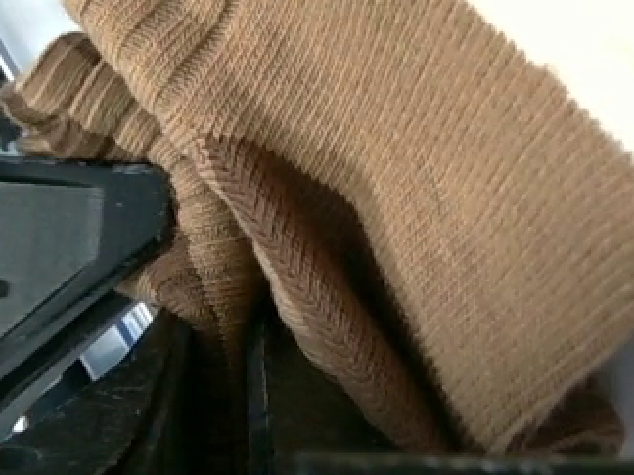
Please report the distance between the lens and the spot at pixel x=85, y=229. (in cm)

13.0 centimeters

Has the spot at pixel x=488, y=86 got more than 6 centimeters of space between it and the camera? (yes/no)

Yes

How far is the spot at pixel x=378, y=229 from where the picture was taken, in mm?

104 millimeters

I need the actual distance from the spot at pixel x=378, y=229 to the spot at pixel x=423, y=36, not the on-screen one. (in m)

0.029 meters

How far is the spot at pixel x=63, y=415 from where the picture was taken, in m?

0.085 meters

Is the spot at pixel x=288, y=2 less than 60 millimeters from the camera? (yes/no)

No

